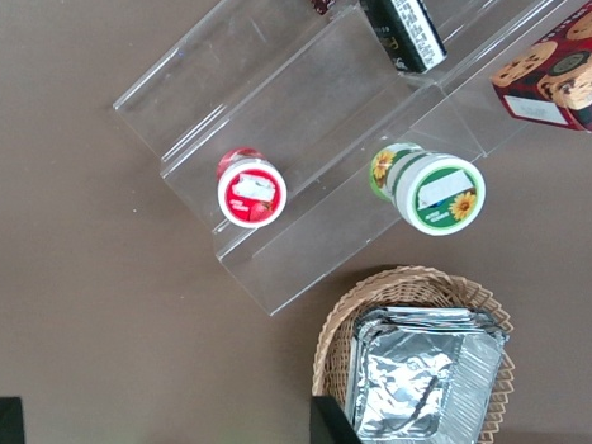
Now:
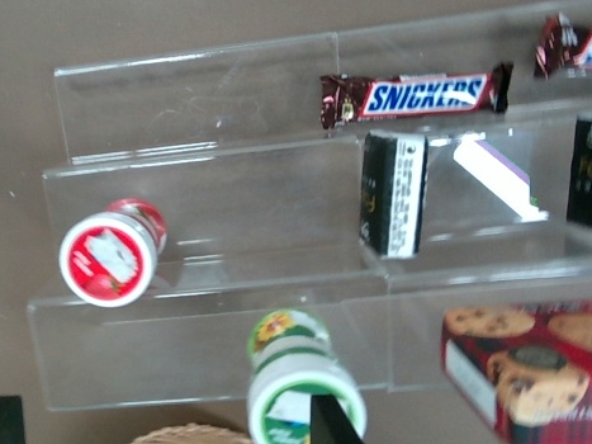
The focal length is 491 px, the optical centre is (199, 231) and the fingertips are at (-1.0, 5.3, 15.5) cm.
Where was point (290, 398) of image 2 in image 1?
[426, 189]
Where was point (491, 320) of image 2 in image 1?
[525, 61]
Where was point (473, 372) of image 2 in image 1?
[533, 102]
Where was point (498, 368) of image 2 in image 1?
[547, 86]
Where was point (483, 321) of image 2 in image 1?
[520, 66]
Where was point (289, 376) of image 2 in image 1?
[416, 178]
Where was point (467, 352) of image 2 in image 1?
[521, 94]
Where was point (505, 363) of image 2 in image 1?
[549, 81]
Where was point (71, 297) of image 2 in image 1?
[244, 232]
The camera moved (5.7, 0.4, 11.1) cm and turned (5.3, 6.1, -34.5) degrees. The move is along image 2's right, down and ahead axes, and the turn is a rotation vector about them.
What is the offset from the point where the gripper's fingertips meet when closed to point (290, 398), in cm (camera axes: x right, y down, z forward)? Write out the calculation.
Same point in image 1: (426, 189)
Lens distortion: small
Without the rotation = (426, 189) rotated by (-5.3, -6.1, 34.5) degrees = (341, 349)
Parallax in x = 341 - 290 = 51 px
Pixels from centre = 341 - 199 = 142 px
Depth = (focal length * move right - pixels from centre * move ahead) / parallax = (491 * 5.7 - 142 * 11.1) / 51 = (2798.7 - 1576.2) / 51 = 1222.5 / 51 = 24.0 cm
Right of the camera = (x - centre x) * depth / focal length = (290 - 199) * 24.0 / 491 = 4.4 cm
Down from the camera = (y - centre y) * depth / focal length = (398 - 231) * 24.0 / 491 = 8.2 cm
Offset = (right, down, depth) - fingertips = (4.4, 8.2, 24.0) - (-1.0, 5.3, 15.5) = (5.4, 2.9, 8.5) cm
Between the fingers? no
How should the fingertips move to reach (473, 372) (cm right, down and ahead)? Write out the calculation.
Same point in image 1: (533, 102)
Lens distortion: small
Without the rotation = (533, 102) rotated by (-5.3, -6.1, 34.5) degrees = (464, 335)
Parallax in y = 335 - 372 = -37 px
Pixels from centre = 335 - 231 = 104 px
Depth = (focal length * move down - pixels from centre * move ahead) / parallax = (491 * 0.4 - 104 * 11.1) / (-37) = (196.4 - 1154.4) / (-37) = -958 / (-37) = 25.9 cm
Right of the camera ~ 14.7 cm
Down from the camera ~ 7.5 cm
Offset = (right, down, depth) - fingertips = (14.7, 7.5, 25.9) - (-1.0, 5.3, 15.5) = (15.7, 2.2, 10.4) cm
Between the fingers? no
